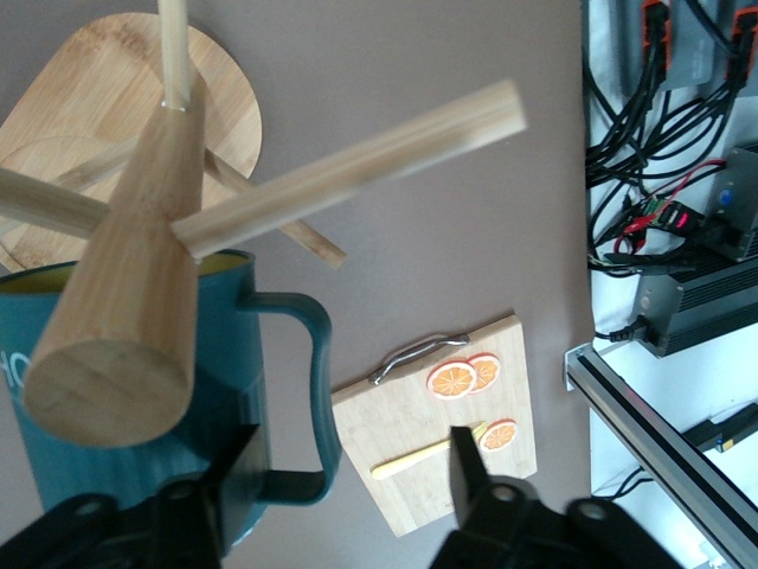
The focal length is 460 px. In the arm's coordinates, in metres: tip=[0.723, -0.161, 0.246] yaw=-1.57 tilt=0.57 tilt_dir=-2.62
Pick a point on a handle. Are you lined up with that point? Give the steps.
Handle: at (286, 486)
Where the gripper would land: (351, 456)
Error right in the picture ≈ -0.025 m
Error up in the picture ≈ -0.007 m
Picture right, in the arm's axes = (cos(yaw), sin(yaw)) = (cos(-1.57), sin(-1.57)) = (0.001, -1.000)
Picture up, in the arm's axes = (-sin(yaw), cos(yaw)) = (1.000, 0.001)
Move = error right × picture right + error up × picture up = -0.025 × (0.001, -1.000) + (-0.007) × (1.000, 0.001) = (-0.007, 0.025) m
New position = tip + move = (0.723, -0.161) + (-0.007, 0.025) = (0.716, -0.136) m
Distance to move = √((-0.007)² + 0.025²) = 0.026 m
Lined up (within 0.02 m)? 0.026 ≥ 0.02, so no
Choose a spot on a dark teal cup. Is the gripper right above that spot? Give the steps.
Dark teal cup: at (230, 390)
Where the gripper would land: (351, 456)
Error right in the picture ≈ -0.035 m
Error up in the picture ≈ 0.038 m
Picture right, in the arm's axes = (cos(yaw), sin(yaw)) = (cos(-1.57), sin(-1.57)) = (0.001, -1.000)
Picture up, in the arm's axes = (-sin(yaw), cos(yaw)) = (1.000, 0.001)
Move = error right × picture right + error up × picture up = -0.035 × (0.001, -1.000) + 0.038 × (1.000, 0.001) = (0.038, 0.035) m
New position = tip + move = (0.723, -0.161) + (0.038, 0.035) = (0.761, -0.126) m
Distance to move = √(0.038² + 0.035²) = 0.052 m
Lined up (within 0.02 m)? 0.052 ≥ 0.02, so no
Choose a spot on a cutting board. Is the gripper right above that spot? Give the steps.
Cutting board: at (391, 420)
Where the gripper would land: (351, 456)
Error right in the picture ≈ 0.096 m
Error up in the picture ≈ -0.274 m, after correcting for the viewing angle (in raw pixels, the point is above the landing spot)
Picture right, in the arm's axes = (cos(yaw), sin(yaw)) = (cos(-1.57), sin(-1.57)) = (0.001, -1.000)
Picture up, in the arm's axes = (-sin(yaw), cos(yaw)) = (1.000, 0.001)
Move = error right × picture right + error up × picture up = 0.096 × (0.001, -1.000) + (-0.274) × (1.000, 0.001) = (-0.274, -0.096) m
New position = tip + move = (0.723, -0.161) + (-0.274, -0.096) = (0.449, -0.257) m
Distance to move = √((-0.274)² + (-0.096)²) = 0.290 m
Lined up (within 0.02 m)? 0.290 ≥ 0.02, so no
